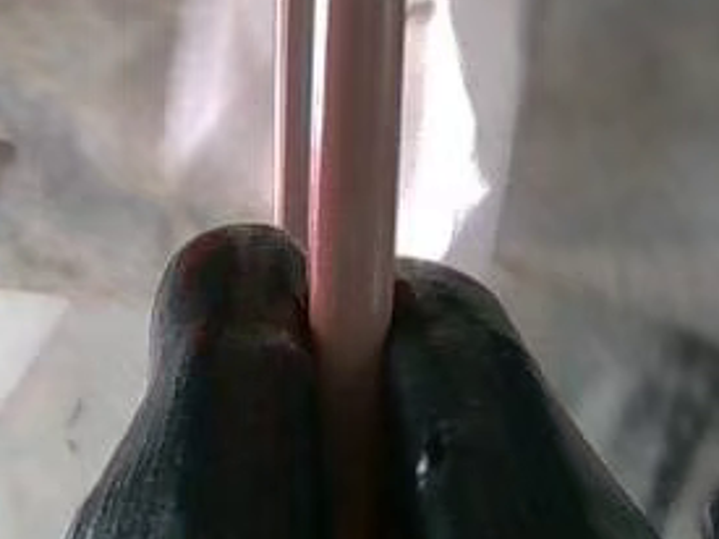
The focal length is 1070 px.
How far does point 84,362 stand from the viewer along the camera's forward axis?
74.0 cm

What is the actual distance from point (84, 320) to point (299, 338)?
0.71 m

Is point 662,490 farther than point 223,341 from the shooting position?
Yes

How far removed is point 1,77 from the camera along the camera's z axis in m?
0.84

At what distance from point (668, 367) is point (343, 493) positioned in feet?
2.27

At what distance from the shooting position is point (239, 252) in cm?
8.0

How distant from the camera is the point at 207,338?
0.07m

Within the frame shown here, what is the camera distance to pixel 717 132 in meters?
0.84

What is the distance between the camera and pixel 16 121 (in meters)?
0.83

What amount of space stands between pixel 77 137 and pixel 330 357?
779 mm

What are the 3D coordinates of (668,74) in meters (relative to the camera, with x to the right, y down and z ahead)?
(0.241, -0.155, 0.854)

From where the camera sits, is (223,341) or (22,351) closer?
(223,341)

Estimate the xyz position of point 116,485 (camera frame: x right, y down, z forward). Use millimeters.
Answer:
(-15, 13, 64)

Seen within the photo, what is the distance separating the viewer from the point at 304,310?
78 millimetres

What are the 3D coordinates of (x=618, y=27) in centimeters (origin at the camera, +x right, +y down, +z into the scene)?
(20.6, -19.6, 86.7)

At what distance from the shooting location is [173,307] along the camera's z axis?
0.254 ft

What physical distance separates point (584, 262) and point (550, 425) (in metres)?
0.72

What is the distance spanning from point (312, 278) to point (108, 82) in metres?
0.80

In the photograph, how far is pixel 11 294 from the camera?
30.09 inches
